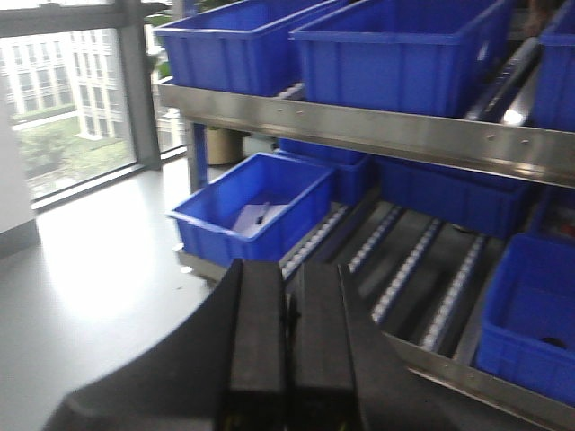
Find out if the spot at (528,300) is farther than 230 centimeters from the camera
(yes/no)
No.
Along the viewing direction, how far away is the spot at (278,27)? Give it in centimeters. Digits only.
104
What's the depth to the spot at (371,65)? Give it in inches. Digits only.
35
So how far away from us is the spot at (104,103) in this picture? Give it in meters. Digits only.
2.54
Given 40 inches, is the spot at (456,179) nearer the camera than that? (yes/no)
No.
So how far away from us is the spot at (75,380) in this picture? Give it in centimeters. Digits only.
138
